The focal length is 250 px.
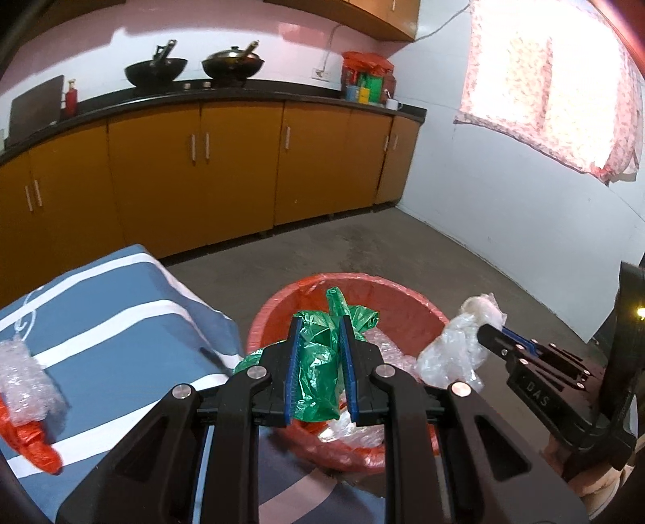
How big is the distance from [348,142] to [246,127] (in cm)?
60.8

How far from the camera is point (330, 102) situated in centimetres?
105.0

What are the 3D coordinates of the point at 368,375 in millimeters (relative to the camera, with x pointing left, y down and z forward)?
(-15, 37, 74)

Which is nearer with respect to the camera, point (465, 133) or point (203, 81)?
point (203, 81)

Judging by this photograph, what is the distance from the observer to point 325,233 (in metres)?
1.453

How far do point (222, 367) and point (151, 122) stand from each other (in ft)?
2.953

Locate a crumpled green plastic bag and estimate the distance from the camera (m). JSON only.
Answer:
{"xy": [319, 363], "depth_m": 0.101}

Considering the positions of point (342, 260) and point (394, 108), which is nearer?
point (342, 260)

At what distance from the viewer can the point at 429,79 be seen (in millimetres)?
1347

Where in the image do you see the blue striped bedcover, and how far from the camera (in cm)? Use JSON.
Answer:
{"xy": [121, 323], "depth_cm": 22.3}

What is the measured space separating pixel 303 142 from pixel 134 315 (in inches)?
43.27

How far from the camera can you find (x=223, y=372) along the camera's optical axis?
9.07 inches

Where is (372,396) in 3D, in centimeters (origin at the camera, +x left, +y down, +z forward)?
(-1.5, 4.0, 6.5)

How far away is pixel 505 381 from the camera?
0.742 m

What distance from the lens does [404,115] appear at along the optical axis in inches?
54.55

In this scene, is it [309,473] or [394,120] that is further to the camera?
[394,120]

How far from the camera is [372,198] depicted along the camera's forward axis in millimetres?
1680

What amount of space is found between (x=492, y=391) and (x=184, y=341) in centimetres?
104.0

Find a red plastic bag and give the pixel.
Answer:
(32, 443)

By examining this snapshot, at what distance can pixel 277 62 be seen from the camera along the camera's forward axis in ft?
3.982
